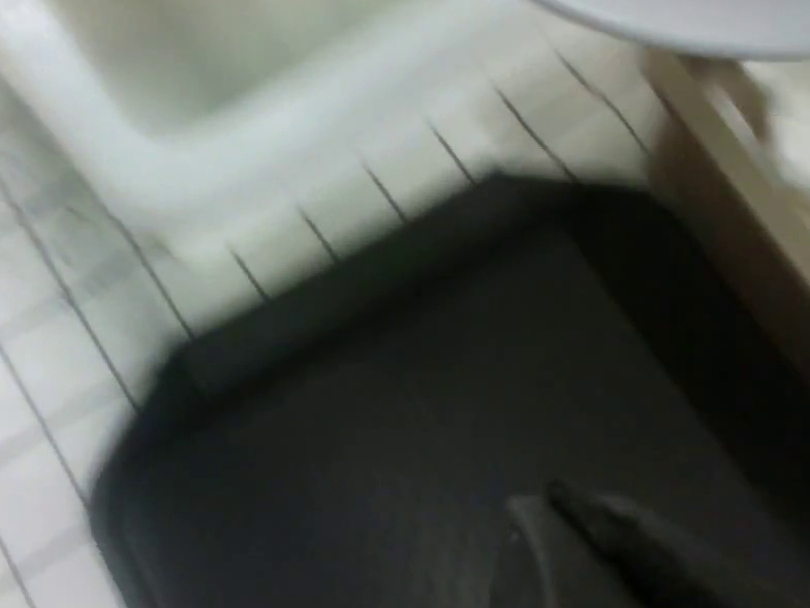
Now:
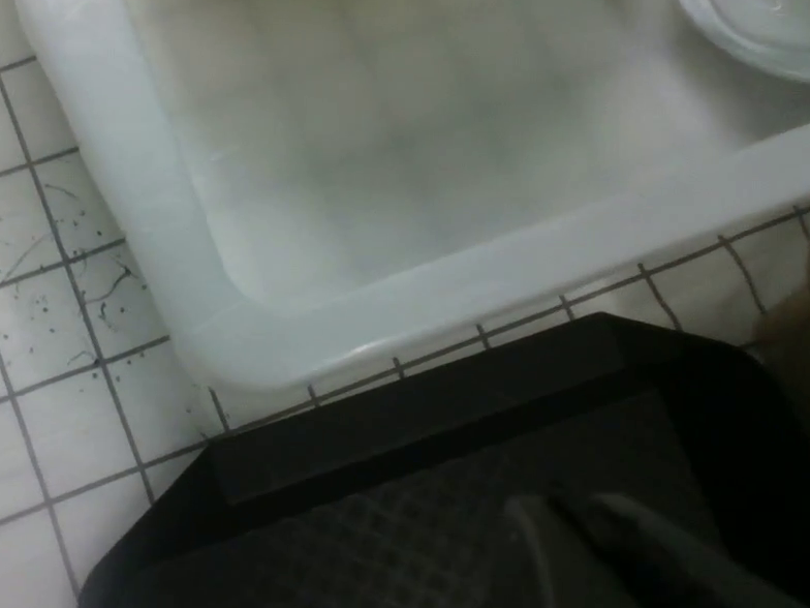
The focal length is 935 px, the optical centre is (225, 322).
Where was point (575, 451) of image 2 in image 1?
[504, 297]
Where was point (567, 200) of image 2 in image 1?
[457, 86]
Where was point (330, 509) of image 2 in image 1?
[295, 385]
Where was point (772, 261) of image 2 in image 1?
[647, 106]
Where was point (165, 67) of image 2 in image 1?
[82, 37]
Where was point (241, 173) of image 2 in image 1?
[165, 114]
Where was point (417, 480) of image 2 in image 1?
[368, 347]
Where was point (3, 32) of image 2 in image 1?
out of view
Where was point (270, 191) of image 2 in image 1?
[193, 125]
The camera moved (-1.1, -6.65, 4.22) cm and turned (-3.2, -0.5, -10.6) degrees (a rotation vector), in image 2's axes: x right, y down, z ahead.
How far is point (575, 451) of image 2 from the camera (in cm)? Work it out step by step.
In image 1: (504, 297)
Lens distortion: small
Corrected for the turn = (504, 297) rotated by (3.2, 0.5, 10.6) degrees = (518, 298)
Shift in y = 298 - 451 = -153 px
Pixels from centre = 298 - 322 = -24 px
Depth = (focal length * move down - pixels from centre * move ahead) / shift = (935 * (-6.65) - (-24) * 4.22) / (-153) = (-6217.75 - (-101.28)) / (-153) = -6116.47 / (-153) = 40.0 cm
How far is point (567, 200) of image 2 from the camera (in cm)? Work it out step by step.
In image 1: (457, 86)
Lens distortion: small
Corrected for the turn = (457, 86) rotated by (3.2, 0.5, 10.6) degrees = (514, 78)
Shift in y = 78 - 200 = -122 px
Pixels from centre = 78 - 322 = -244 px
Depth = (focal length * move down - pixels from centre * move ahead) / shift = (935 * (-6.65) - (-244) * 4.22) / (-122) = (-6217.75 - (-1029.68)) / (-122) = -5188.07 / (-122) = 42.5 cm
